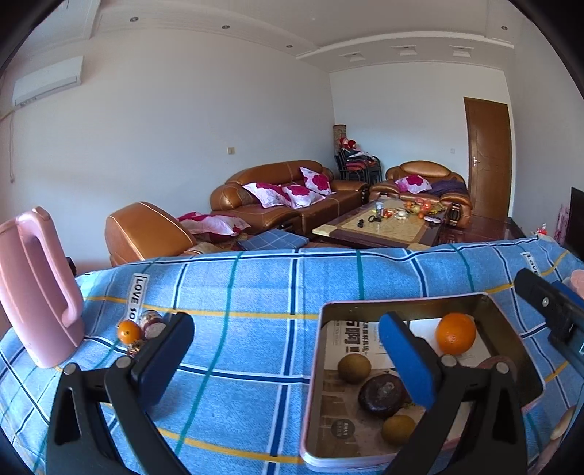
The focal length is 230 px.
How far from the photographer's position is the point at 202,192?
2304mm

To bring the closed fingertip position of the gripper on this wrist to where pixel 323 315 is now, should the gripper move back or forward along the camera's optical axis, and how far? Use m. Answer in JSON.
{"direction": "forward", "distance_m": 0.074}

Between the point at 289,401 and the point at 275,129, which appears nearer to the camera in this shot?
the point at 289,401

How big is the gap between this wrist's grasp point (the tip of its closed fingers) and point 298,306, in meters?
0.122

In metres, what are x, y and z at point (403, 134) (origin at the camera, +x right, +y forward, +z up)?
(2.107, 3.201, 2.063)

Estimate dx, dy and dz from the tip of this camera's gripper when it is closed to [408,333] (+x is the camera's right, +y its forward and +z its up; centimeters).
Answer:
(5.6, -4.6, -0.3)

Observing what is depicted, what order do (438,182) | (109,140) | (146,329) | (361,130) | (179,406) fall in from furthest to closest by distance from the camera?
(361,130) > (438,182) > (109,140) > (146,329) > (179,406)

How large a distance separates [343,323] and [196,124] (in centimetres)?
255.5

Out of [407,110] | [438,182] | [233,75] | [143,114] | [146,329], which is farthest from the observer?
[407,110]

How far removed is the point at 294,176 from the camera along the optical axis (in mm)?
2862

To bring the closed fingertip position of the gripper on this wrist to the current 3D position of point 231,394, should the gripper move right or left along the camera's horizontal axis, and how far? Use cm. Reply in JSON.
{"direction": "left", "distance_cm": 4.9}

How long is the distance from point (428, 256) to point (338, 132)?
444.5cm

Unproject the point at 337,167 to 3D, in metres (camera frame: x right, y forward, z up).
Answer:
(0.980, 3.980, 1.573)

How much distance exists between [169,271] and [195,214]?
1.620 metres

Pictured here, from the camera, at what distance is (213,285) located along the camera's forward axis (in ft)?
0.892

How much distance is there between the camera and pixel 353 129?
376.4 centimetres

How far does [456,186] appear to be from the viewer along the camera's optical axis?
7.885 ft

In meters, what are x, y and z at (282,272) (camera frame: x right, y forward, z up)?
(-0.004, 0.270, -0.027)

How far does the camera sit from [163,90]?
5.343 ft

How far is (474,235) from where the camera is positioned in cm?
217.6

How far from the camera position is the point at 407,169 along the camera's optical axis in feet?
10.175

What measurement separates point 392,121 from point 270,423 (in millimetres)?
4405

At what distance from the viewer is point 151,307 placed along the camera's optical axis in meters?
0.268

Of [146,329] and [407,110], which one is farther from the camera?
[407,110]

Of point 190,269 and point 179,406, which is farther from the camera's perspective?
point 190,269

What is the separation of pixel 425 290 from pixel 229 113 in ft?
9.263

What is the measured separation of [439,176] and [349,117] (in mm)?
2082
